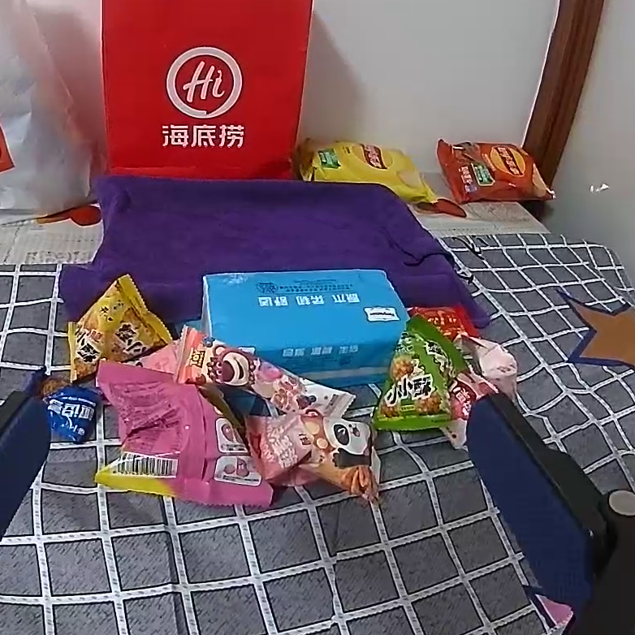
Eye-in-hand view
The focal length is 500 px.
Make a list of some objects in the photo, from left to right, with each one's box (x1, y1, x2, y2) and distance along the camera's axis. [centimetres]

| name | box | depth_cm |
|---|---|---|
| small blue snack packet | [40, 378, 101, 443] | 32.0 |
| purple towel | [60, 175, 489, 330] | 53.2 |
| yellow snack bag | [67, 274, 171, 381] | 36.7 |
| pink snack bag | [95, 361, 274, 507] | 26.9 |
| pink snack bag | [132, 340, 180, 377] | 35.7 |
| pink snack bag | [175, 327, 354, 415] | 31.7 |
| blue box | [201, 270, 408, 387] | 35.7 |
| pink snack bag | [250, 409, 379, 503] | 28.0 |
| yellow snack bag | [297, 140, 436, 203] | 65.0 |
| green snack bag | [372, 317, 467, 430] | 32.6 |
| red chip bag | [408, 304, 479, 341] | 42.8 |
| red chip bag | [437, 140, 554, 203] | 70.0 |
| pink snack bag | [441, 336, 517, 448] | 36.4 |

